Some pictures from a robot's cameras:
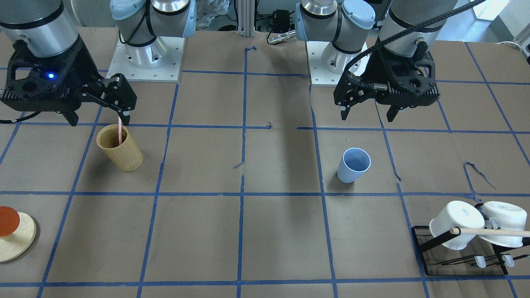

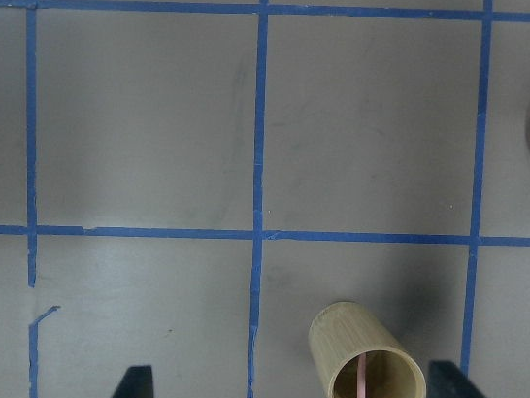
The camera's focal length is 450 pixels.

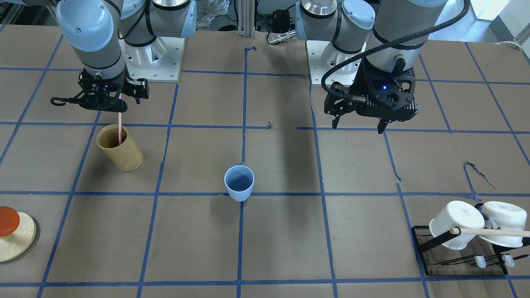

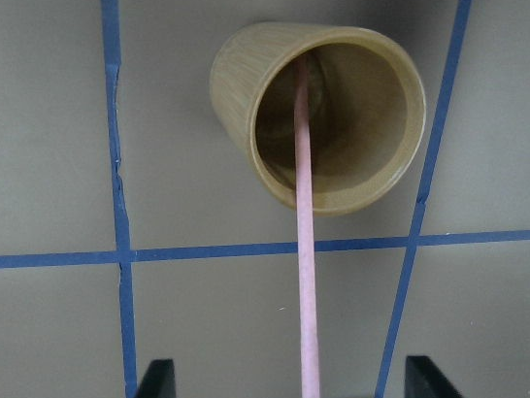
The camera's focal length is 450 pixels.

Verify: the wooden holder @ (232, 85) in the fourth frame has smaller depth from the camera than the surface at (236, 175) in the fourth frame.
yep

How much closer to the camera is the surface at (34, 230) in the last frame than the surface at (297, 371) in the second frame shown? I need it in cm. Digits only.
19

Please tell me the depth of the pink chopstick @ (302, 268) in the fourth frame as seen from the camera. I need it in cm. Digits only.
20

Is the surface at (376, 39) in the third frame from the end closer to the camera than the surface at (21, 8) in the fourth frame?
nope

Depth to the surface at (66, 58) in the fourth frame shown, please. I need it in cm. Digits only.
28

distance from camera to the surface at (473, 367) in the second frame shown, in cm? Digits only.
51

